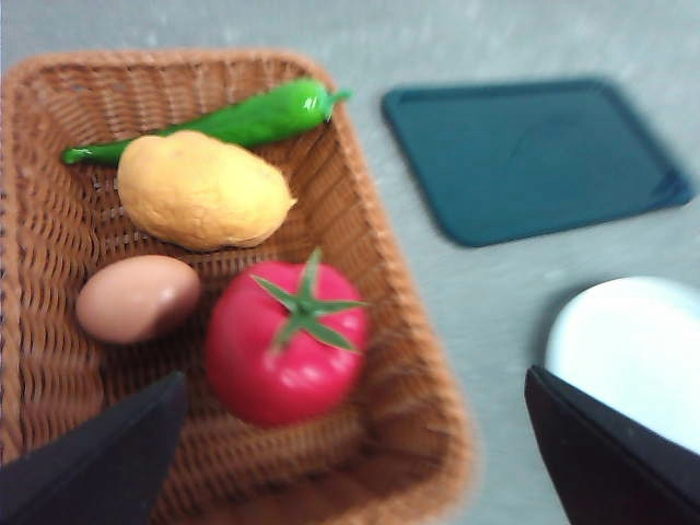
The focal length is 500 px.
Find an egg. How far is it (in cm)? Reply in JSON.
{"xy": [138, 299], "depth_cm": 25.0}
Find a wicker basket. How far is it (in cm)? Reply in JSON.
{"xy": [415, 362], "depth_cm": 25.4}
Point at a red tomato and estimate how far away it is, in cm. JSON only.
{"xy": [287, 352], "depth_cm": 22.0}
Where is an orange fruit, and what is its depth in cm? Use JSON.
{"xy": [202, 191], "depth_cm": 26.7}
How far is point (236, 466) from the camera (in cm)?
25.6
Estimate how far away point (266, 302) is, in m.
0.230
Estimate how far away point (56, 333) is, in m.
0.241
